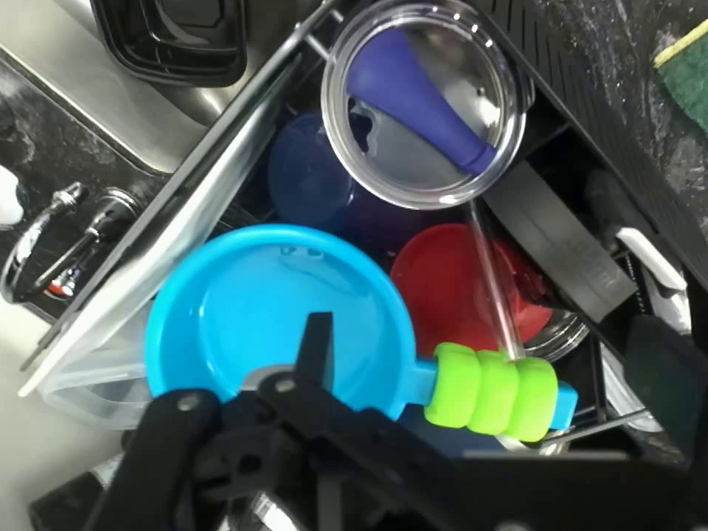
Prompt: How far away does the red cup @ column 450, row 287 sit from the point where this was shot?
A) 15.9 centimeters B) 8.5 centimeters C) 30.0 centimeters D) 56.4 centimeters
Response: C

Prompt: The ribbed green handle @ column 491, row 394 to the round bowl-like pan @ column 244, row 295, how far?
A) 12.9 centimeters B) 24.0 centimeters
Response: A

Prompt: Measure the straight-line distance from the point at column 35, row 498 to the red cup @ column 450, row 287.
A) 37.9 centimeters B) 24.0 centimeters
Response: A

Prompt: Say how far the point at column 408, row 184 is from the point at column 103, row 214.
A) 23.9 centimeters B) 9.0 centimeters C) 14.7 centimeters D) 38.9 centimeters
Response: D

Prompt: Give me the range from the camera to the point at column 257, row 229.
A) 22.8 centimeters B) 68.2 centimeters C) 118.0 centimeters D) 39.4 centimeters
Response: A

Prompt: From this vantage point, how far off is the point at column 408, row 184?
A) 42.5 centimeters B) 22.9 centimeters
Response: B

